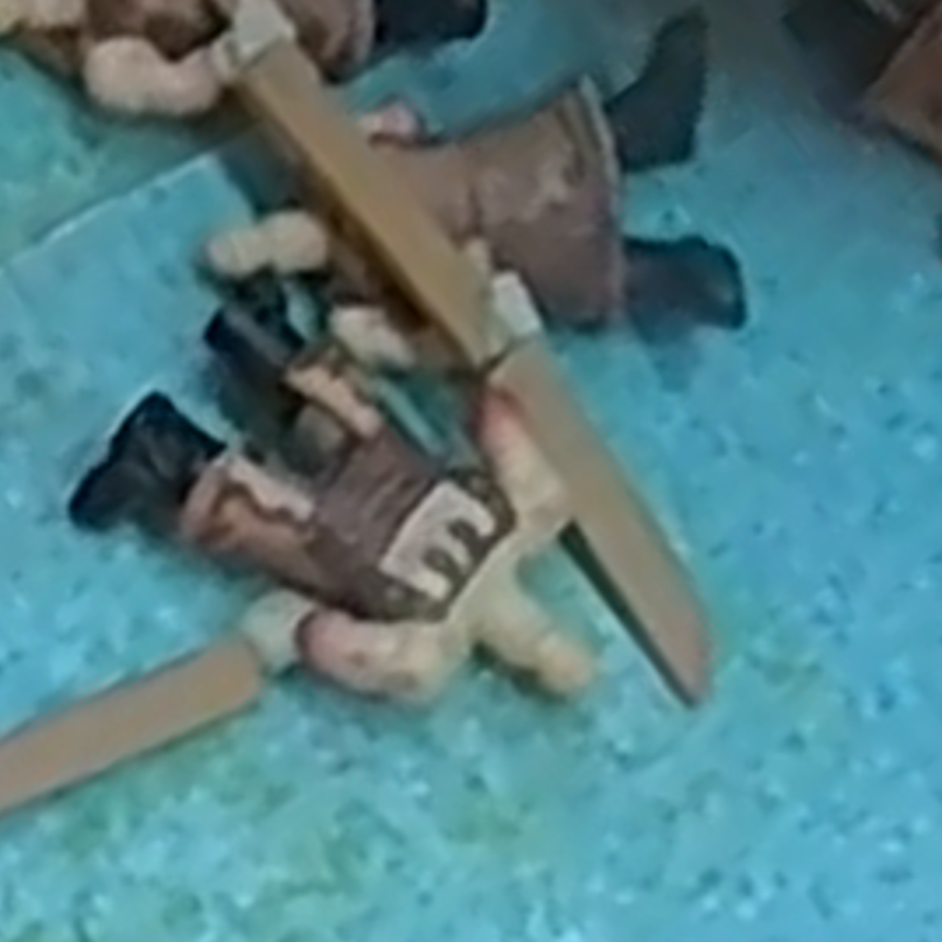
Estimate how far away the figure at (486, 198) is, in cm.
32.9
